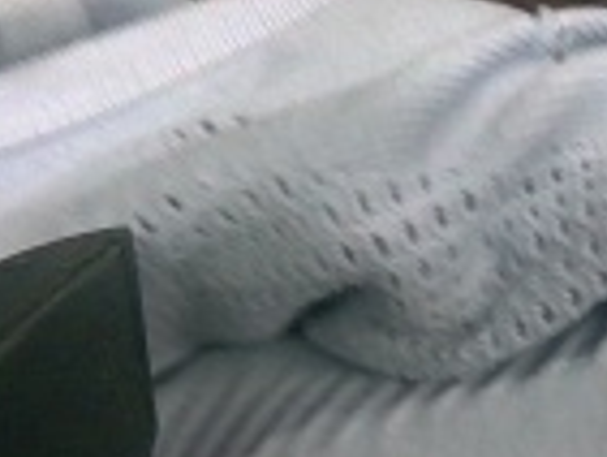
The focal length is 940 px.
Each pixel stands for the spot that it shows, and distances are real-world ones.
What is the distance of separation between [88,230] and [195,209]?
12 millimetres

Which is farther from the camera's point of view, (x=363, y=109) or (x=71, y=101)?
(x=71, y=101)

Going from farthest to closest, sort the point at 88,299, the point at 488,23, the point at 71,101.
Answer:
the point at 71,101
the point at 488,23
the point at 88,299

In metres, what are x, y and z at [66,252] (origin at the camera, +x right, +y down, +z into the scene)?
(-0.020, 0.002, 0.089)

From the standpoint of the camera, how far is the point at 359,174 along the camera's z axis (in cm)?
9.7

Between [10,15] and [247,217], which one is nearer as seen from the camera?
[247,217]

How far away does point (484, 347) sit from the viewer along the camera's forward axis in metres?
0.099

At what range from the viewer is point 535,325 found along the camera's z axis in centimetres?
9.6

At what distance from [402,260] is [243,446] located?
0.033m

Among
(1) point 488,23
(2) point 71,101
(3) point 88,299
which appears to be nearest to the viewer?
(3) point 88,299

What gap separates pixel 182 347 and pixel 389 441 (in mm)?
26

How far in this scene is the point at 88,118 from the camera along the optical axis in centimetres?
13.3

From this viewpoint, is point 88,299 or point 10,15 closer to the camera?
point 88,299

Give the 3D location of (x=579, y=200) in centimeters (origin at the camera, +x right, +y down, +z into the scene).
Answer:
(2.9, -0.3, 9.4)

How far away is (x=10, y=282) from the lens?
85 mm

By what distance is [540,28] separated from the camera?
0.106m

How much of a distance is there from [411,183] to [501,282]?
0.014 metres

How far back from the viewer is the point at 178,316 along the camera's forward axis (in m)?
0.102

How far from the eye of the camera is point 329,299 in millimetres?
109

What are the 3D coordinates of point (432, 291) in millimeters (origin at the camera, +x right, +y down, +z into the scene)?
(14, 7, 98)

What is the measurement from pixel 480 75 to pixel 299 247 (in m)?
0.027

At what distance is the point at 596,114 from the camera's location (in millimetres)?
98
